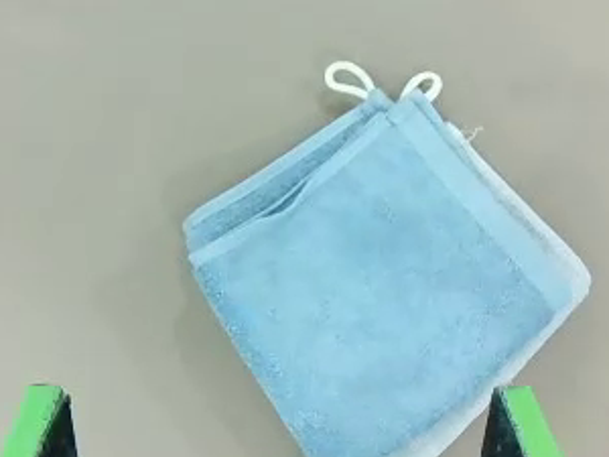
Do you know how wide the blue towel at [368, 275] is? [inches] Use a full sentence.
From the image, the width of the blue towel at [368, 275] is estimated at 7.1 in.
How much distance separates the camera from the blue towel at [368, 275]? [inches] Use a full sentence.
The blue towel at [368, 275] sits 16.4 in from the camera.
